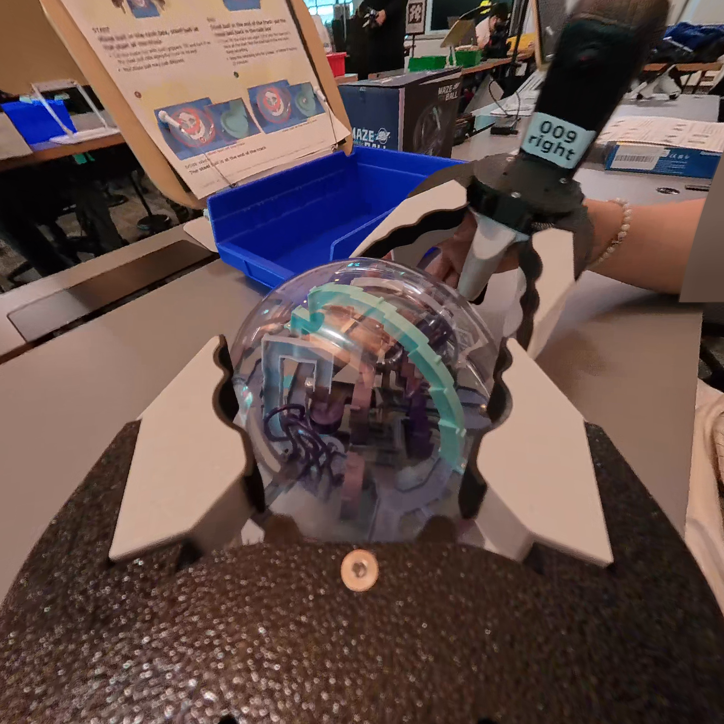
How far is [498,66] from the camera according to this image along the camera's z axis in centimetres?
350.5

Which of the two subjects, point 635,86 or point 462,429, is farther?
point 635,86

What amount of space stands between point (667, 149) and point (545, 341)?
809 mm

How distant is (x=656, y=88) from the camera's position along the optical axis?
3.998 ft

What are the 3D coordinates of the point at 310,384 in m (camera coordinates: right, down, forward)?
(-0.021, 0.009, 0.125)

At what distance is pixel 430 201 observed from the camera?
20.4 centimetres

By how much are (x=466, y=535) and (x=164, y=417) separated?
0.589ft

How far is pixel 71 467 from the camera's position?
0.806 ft

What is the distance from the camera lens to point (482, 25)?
358.8cm

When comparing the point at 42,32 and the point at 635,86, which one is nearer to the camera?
the point at 42,32

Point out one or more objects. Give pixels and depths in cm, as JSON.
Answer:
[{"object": "instruction sheet", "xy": [203, 78], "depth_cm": 37.3}, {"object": "open blue bin", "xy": [313, 219], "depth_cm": 48.9}, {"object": "dark box", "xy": [411, 113], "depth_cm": 54.0}, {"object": "maze ball", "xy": [360, 403], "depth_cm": 12.1}, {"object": "grey table", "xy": [98, 372], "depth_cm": 31.7}]

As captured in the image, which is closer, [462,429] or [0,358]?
[462,429]

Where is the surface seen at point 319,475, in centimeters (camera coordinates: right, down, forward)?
(-1.8, 4.8, 12.8)

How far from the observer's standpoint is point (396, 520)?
0.425 ft

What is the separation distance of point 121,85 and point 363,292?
1.332ft

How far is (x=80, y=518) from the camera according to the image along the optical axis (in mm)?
61

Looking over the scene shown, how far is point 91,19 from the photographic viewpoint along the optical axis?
306 millimetres

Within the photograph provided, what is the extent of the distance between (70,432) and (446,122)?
766mm
